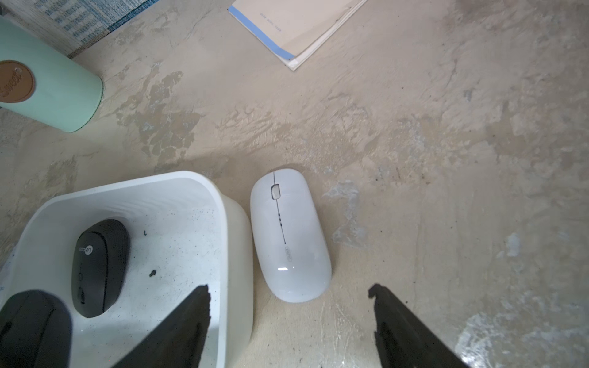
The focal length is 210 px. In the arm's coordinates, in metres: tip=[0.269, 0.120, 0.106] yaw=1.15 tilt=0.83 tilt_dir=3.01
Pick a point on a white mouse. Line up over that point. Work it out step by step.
White mouse: pixel (289, 239)
Where the gripper would land: (320, 283)
Error right in the picture ~ -0.022 m
Error up in the picture ~ 0.030 m
Picture right, in the arm's axes = (cos(yaw), sin(yaw)) = (cos(1.15), sin(1.15)) = (0.408, 0.913)
Picture up, in the arm's axes = (-sin(yaw), cos(yaw)) = (-0.913, 0.408)
Move = error right * picture right + error up * picture up = -0.022 * (0.408, 0.913) + 0.030 * (-0.913, 0.408) = (-0.036, -0.008) m
Target = tip + move = (0.269, 0.120) + (-0.036, -0.008) = (0.233, 0.112) m
Length of the move = sqrt((-0.036)**2 + (-0.008)**2) = 0.037 m
Already lined up (within 0.02 m)? 0.037 >= 0.02, so no
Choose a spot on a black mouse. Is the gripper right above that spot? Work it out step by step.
Black mouse: pixel (101, 253)
Where the gripper would land: (320, 283)
Error right in the picture ~ -0.239 m
Error up in the picture ~ 0.018 m
Picture right, in the arm's axes = (cos(yaw), sin(yaw)) = (cos(1.15), sin(1.15)) = (0.408, 0.913)
Picture up, in the arm's axes = (-sin(yaw), cos(yaw)) = (-0.913, 0.408)
Move = error right * picture right + error up * picture up = -0.239 * (0.408, 0.913) + 0.018 * (-0.913, 0.408) = (-0.114, -0.211) m
Target = tip + move = (0.269, 0.120) + (-0.114, -0.211) = (0.155, -0.091) m
Length of the move = sqrt((-0.114)**2 + (-0.211)**2) = 0.240 m
Lined up (within 0.02 m)? 0.240 >= 0.02, so no
